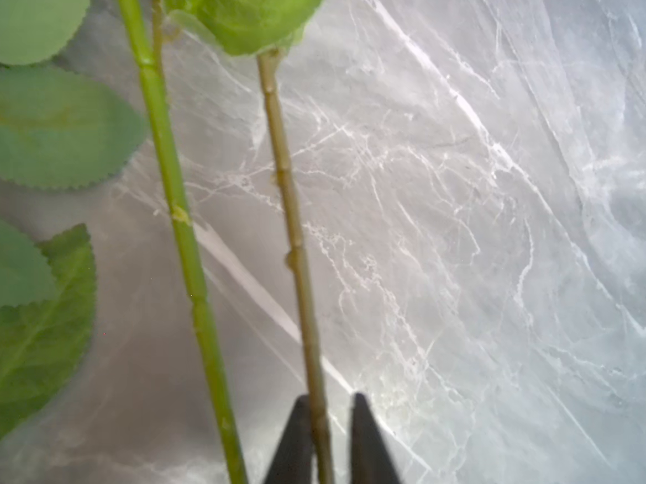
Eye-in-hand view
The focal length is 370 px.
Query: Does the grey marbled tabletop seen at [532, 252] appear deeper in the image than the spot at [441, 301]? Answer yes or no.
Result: Yes.
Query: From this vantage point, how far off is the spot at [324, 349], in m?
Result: Measured from the camera, the spot at [324, 349] is 0.135 meters away.
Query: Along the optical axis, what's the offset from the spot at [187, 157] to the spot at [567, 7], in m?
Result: With the spot at [187, 157] set to zero depth, the spot at [567, 7] sits at 0.104 meters.
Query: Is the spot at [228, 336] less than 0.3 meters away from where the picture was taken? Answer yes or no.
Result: Yes.
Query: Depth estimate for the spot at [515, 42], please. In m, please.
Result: The z-distance from the camera to the spot at [515, 42] is 0.195 meters.
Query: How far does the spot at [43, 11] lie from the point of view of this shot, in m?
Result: Looking through the camera, the spot at [43, 11] is about 0.086 meters away.
